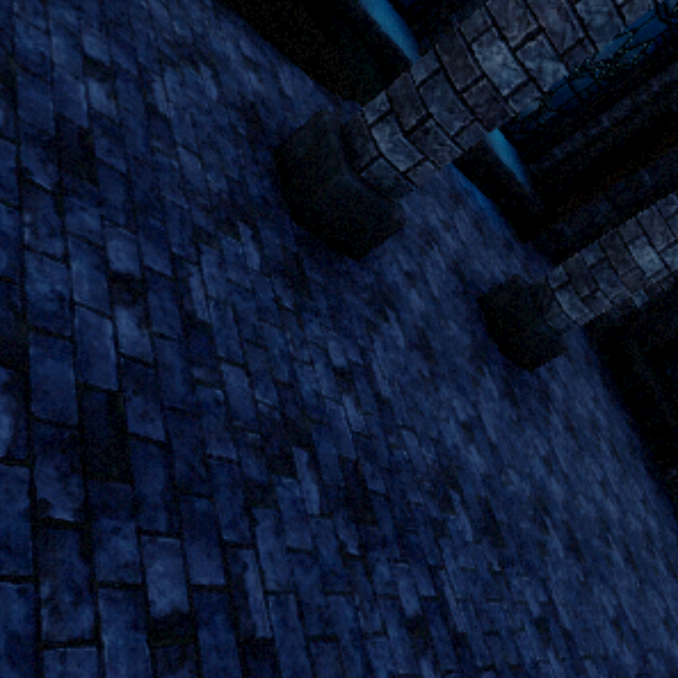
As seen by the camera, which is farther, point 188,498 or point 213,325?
point 213,325

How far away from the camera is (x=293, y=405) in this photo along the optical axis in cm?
377

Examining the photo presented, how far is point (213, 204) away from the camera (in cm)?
426

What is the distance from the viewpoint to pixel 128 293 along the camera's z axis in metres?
3.26

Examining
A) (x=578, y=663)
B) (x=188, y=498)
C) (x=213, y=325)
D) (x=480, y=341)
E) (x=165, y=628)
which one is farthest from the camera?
(x=480, y=341)

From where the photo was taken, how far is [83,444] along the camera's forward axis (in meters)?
2.62

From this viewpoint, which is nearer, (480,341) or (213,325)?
(213,325)

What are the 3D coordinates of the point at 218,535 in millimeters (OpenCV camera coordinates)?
(-454, 765, 2859)

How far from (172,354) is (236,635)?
1216mm

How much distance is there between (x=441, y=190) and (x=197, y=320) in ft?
19.5

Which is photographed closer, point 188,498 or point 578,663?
point 188,498

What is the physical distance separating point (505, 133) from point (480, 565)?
305 inches

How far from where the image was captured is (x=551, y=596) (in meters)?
4.97

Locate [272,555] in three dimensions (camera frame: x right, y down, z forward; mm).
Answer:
(-260, 902, 3030)

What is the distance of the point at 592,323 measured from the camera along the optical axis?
11.8m

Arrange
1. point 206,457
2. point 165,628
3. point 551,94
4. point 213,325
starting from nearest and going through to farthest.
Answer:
1. point 165,628
2. point 206,457
3. point 213,325
4. point 551,94

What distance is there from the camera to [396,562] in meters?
3.70

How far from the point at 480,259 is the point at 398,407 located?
14.3ft

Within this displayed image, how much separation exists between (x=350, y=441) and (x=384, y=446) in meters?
0.35

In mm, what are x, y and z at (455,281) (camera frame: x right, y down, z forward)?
(1194, -559, 7264)

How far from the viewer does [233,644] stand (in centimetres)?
262

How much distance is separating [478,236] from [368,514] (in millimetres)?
6060

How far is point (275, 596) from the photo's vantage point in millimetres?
2908
